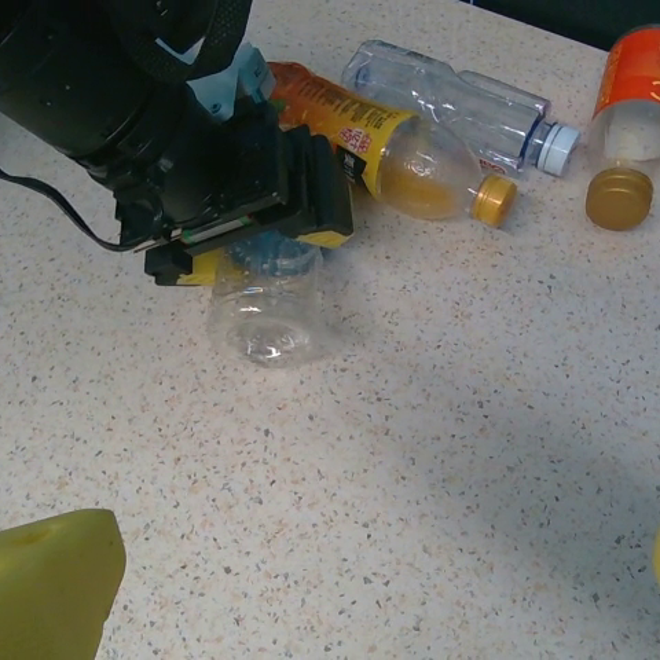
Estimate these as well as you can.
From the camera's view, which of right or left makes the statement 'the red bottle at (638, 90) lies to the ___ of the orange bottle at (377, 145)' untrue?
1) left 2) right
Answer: 1)
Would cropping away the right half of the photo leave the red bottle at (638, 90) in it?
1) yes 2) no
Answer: 2)
